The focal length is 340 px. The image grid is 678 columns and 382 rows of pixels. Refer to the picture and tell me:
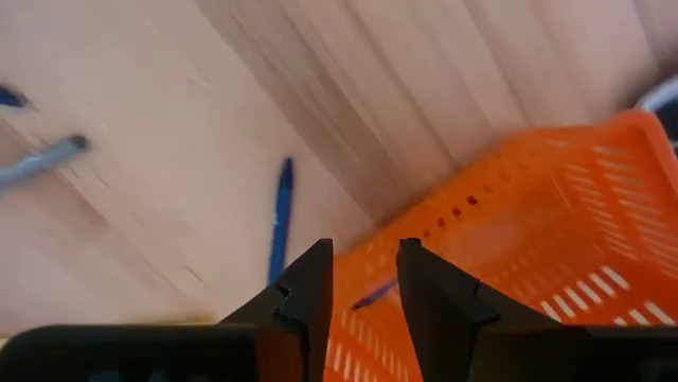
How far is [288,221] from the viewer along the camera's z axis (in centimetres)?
17.6

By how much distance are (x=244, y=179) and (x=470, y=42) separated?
0.12m

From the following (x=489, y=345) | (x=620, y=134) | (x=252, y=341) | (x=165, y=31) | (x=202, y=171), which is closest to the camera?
(x=252, y=341)

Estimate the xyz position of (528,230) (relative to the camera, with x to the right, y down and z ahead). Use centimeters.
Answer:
(9.8, 1.9, 17.5)

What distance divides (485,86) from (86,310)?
9.84 inches

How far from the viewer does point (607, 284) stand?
0.17 m

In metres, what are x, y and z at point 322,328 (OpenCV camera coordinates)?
(-0.003, 0.031, 0.080)

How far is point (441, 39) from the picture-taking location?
0.15 metres

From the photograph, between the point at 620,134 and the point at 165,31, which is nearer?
the point at 620,134

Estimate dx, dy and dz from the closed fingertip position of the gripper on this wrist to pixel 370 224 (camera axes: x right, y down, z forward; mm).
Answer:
(7, -3, 70)

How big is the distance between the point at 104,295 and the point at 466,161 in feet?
0.70

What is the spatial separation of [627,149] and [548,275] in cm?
9.5

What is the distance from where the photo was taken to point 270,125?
16.1 centimetres

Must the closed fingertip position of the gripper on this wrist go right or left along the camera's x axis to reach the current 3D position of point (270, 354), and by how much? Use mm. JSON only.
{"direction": "left", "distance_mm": 18}

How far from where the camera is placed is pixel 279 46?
0.486 feet

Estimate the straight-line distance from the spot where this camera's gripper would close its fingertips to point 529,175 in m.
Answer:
0.06

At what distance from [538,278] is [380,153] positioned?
0.11 meters

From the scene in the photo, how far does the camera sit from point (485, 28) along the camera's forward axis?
14.5 cm

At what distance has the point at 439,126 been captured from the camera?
160 millimetres

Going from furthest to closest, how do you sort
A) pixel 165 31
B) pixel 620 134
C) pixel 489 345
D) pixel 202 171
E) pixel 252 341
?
pixel 202 171 > pixel 165 31 > pixel 620 134 > pixel 489 345 > pixel 252 341

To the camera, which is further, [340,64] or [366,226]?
[366,226]

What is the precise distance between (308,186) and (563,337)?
13.9 cm

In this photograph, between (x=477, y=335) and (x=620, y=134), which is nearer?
(x=477, y=335)

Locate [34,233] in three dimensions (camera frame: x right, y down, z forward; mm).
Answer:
(-163, 22, 184)

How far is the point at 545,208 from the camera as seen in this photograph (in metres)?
0.17

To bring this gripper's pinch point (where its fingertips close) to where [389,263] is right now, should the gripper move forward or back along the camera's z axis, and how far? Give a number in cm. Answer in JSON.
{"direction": "forward", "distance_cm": 3.3}

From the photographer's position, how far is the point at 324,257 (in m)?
0.09
